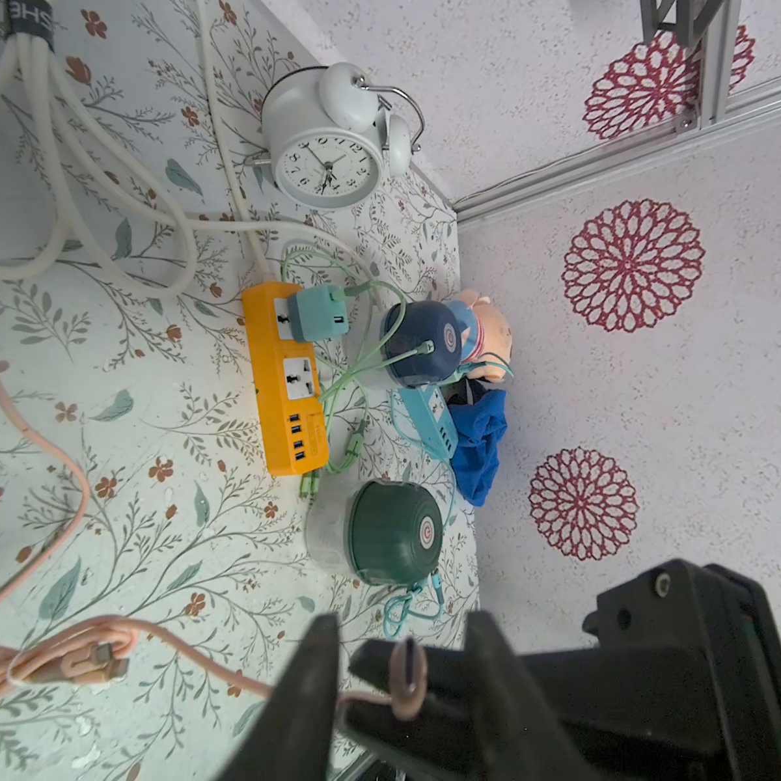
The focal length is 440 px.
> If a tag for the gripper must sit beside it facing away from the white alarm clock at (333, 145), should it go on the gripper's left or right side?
right
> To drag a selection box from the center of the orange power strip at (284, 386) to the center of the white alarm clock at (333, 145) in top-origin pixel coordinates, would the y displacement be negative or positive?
negative
